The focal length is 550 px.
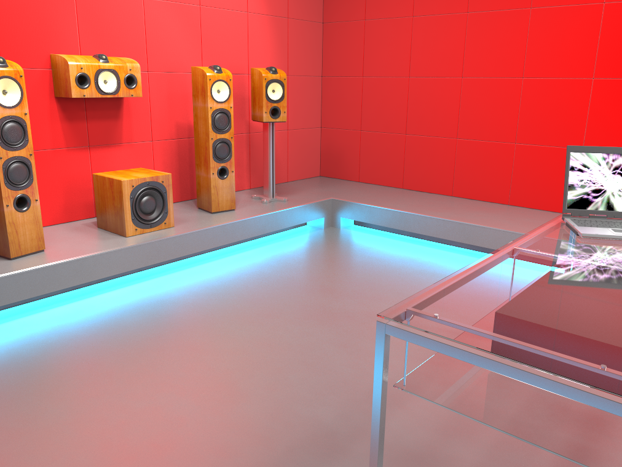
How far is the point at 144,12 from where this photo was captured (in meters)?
3.86

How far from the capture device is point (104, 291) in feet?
10.4

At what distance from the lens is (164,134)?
164 inches

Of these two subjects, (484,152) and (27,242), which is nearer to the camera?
(27,242)

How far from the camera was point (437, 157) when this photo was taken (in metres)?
4.79

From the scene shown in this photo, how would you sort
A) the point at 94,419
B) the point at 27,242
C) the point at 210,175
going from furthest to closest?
the point at 210,175 > the point at 27,242 > the point at 94,419

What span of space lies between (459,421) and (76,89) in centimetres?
288

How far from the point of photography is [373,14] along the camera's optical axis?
4.92m

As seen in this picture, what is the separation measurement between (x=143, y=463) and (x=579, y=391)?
54.1 inches

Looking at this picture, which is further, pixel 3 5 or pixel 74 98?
pixel 74 98

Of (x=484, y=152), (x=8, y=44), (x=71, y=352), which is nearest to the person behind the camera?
(x=71, y=352)

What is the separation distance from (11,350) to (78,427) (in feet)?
2.56

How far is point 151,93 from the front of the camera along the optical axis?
13.2 feet

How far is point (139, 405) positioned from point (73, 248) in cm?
141

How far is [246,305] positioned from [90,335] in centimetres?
81

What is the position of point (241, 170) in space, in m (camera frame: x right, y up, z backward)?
(-0.62, 0.56, -4.84)

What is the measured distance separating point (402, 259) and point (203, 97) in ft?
5.95

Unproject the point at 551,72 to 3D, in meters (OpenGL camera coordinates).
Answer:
(1.79, 1.19, -4.06)

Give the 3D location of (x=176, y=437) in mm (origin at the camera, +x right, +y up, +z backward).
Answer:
(-469, -709, -1894)

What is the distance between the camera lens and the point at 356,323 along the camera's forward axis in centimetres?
282

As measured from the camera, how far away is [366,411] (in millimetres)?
2063

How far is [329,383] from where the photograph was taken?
2.25 metres

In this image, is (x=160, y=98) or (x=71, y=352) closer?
(x=71, y=352)
